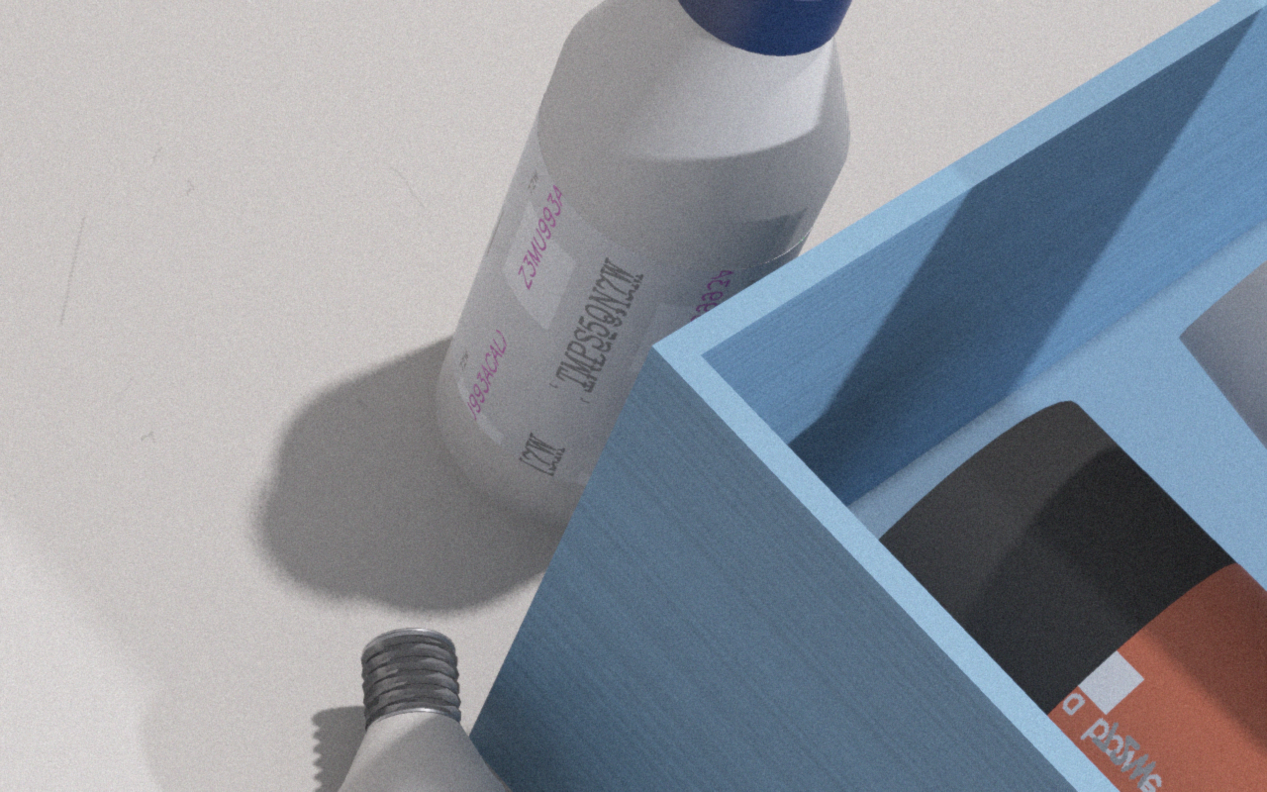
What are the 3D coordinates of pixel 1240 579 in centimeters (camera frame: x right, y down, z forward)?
(10.2, 3.1, 49.2)

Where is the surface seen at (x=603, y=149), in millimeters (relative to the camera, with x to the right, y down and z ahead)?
(-5, -40, 478)

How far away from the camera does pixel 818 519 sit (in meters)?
0.416

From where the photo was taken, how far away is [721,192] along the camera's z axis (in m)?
0.476

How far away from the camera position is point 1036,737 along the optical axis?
0.404 meters

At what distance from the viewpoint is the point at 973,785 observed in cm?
41.7

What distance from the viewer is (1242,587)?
1.607 ft

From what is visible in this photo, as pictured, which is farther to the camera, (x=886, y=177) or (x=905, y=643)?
(x=886, y=177)

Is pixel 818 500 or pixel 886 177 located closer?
pixel 818 500

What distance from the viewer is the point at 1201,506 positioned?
0.594m

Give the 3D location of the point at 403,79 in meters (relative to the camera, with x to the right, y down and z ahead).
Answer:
(-0.048, -0.066, 0.606)

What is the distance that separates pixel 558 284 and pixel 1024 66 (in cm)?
19.5

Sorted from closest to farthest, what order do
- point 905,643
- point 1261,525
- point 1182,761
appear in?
point 905,643 < point 1182,761 < point 1261,525

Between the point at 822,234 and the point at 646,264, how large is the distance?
13.0cm

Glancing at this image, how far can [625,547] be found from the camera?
0.455m

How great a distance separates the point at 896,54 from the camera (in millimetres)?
651

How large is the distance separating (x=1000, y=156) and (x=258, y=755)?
0.538 ft

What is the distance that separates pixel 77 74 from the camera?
1.913 feet

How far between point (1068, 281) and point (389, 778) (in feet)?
0.561

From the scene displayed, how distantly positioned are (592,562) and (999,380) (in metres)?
0.145

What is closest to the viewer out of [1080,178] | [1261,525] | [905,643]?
[905,643]

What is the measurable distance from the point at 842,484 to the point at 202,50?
16.1 centimetres
